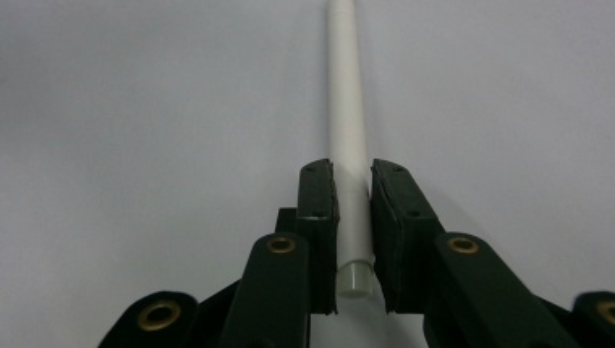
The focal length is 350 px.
Q: Quick sanity check: point (465, 141) more than 6 centimetres out from the camera?
A: Yes
Q: Find the distance between point (81, 217) and point (497, 133). Answer in cm.
A: 15.2 centimetres
Q: How far away does point (607, 99) sit from the point where this was shot in cm?
A: 13.4 centimetres
Q: Depth estimate for point (212, 29), please. Answer in cm.
A: 16.8 centimetres
Q: Not the pixel distance, the real one: how far is point (465, 141) from point (212, 29) in cm?
A: 12.5 centimetres
Q: Need depth of point (222, 174) from the camera. Answer in cm.
A: 12.8 centimetres
Q: Depth estimate for point (49, 246), please. Answer in cm.
A: 11.8 centimetres
Q: If I'm looking through this camera, how far away is point (497, 133) in cm?
A: 12.9 centimetres
